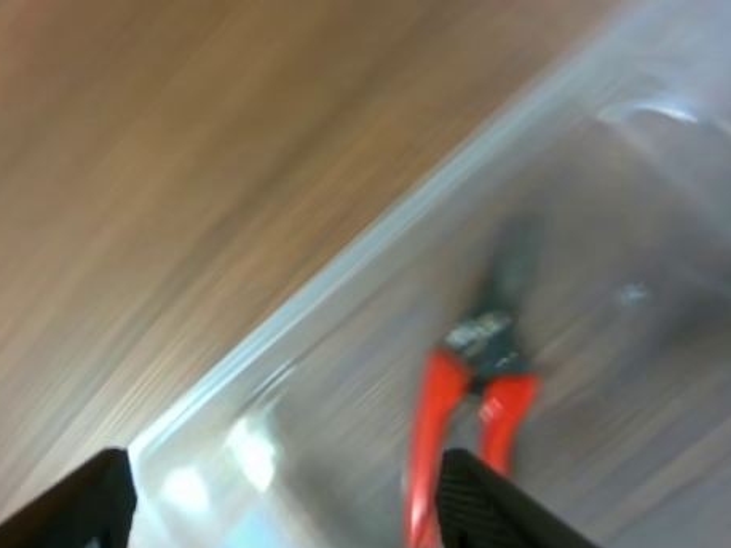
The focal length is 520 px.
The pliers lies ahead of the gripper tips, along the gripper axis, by 138 mm.
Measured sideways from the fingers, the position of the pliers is 91 mm right.
